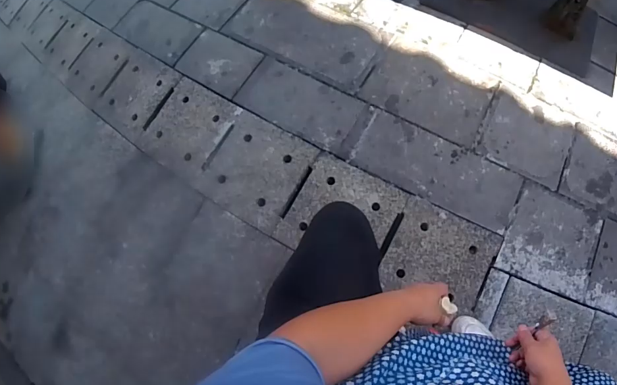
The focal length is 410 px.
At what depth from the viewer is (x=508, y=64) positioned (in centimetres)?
133.1

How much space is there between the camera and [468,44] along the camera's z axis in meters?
1.375

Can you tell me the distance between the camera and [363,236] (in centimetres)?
69.7

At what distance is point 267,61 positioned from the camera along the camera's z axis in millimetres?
1405

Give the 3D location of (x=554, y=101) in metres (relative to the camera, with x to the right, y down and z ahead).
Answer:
(0.877, -0.330, 1.243)

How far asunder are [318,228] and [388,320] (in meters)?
0.223

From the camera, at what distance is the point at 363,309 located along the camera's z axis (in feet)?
1.651

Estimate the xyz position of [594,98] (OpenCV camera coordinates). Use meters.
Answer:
(1.080, -0.359, 1.245)

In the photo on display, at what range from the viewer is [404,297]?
57.3 cm

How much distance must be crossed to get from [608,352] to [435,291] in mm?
857

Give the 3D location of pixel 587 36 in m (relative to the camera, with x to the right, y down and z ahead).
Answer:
(1.160, -0.677, 1.338)

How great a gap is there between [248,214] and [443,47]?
909 millimetres

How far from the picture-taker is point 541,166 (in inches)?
45.69

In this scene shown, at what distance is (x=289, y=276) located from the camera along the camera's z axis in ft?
2.135

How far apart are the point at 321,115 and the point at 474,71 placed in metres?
0.573

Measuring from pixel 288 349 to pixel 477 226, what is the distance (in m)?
0.913

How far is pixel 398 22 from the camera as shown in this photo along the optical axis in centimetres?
142.3
